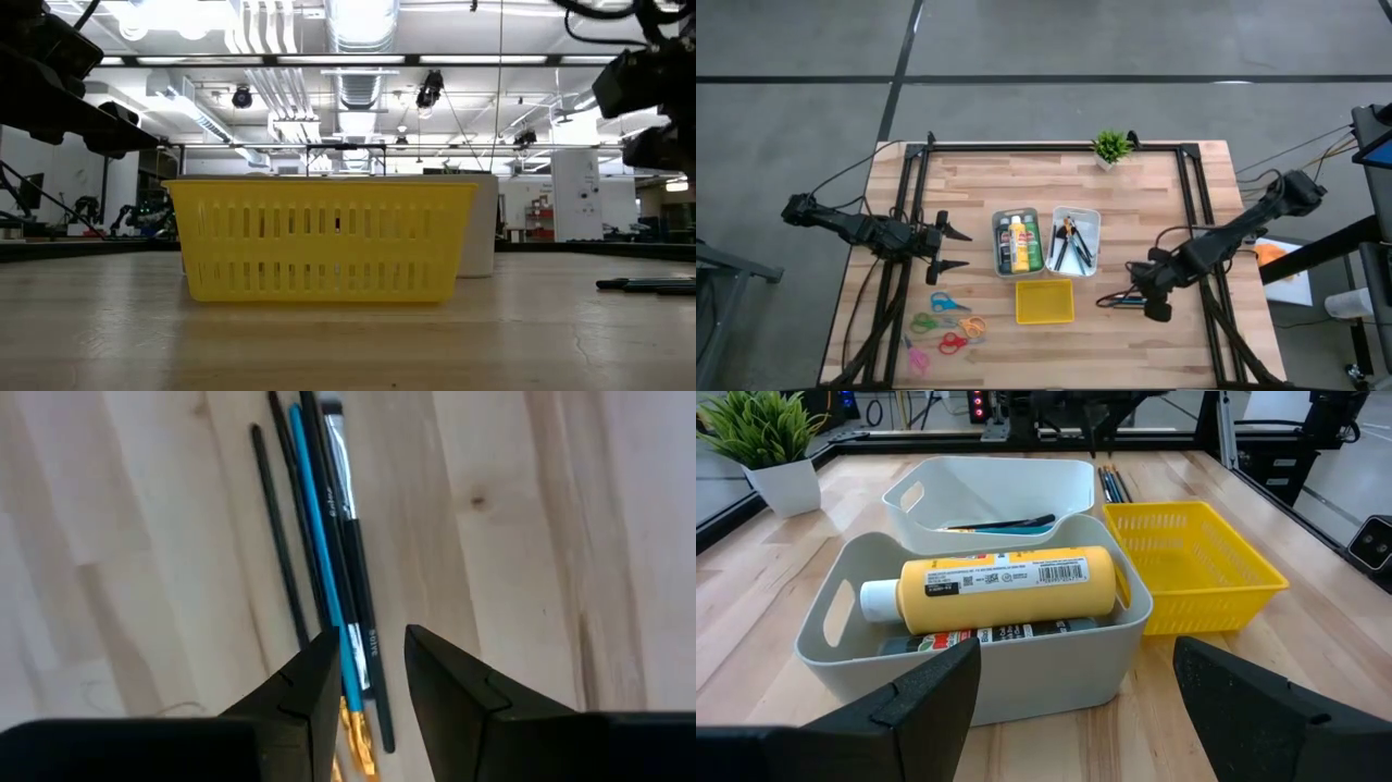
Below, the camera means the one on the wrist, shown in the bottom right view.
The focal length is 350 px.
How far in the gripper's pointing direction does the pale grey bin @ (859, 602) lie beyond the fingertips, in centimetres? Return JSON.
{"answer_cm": 12.4}
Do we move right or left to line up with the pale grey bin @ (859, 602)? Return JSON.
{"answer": "left"}
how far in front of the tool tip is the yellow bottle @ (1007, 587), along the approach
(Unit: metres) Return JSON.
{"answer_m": 0.111}
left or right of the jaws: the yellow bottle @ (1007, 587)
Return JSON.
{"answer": "left"}
